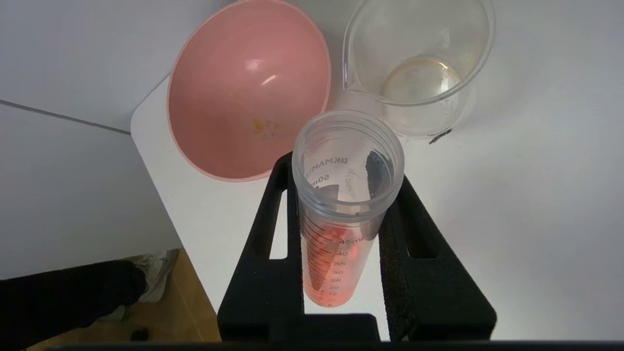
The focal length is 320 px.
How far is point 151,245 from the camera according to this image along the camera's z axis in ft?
2.673

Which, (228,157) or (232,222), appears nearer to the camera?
(228,157)

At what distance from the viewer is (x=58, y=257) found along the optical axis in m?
0.583

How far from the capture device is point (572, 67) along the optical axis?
9.31 inches

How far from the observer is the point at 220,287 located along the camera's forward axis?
1.083 feet

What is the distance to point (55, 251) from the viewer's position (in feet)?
1.830

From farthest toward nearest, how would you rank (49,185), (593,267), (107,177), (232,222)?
1. (107,177)
2. (49,185)
3. (232,222)
4. (593,267)

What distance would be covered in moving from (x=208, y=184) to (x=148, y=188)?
286 mm

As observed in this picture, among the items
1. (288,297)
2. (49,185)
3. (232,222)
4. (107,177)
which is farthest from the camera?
(107,177)

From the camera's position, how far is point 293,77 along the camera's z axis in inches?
12.05

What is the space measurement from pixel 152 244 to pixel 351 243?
83.8 cm

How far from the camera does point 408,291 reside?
7.0cm

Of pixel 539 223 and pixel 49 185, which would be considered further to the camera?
pixel 49 185

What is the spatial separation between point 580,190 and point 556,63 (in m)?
0.098

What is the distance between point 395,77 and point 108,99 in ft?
1.032

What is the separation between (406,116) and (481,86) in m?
0.064

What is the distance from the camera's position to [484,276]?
24.5 centimetres

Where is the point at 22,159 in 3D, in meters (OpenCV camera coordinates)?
(-0.324, -0.015, 0.353)

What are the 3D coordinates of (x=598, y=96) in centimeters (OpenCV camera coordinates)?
(21.3, -5.6, 22.9)

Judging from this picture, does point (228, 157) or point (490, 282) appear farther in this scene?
point (228, 157)

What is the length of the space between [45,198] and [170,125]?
29.9 cm

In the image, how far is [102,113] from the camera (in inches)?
14.40

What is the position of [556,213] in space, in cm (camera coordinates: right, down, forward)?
(18.4, 3.0, 23.2)
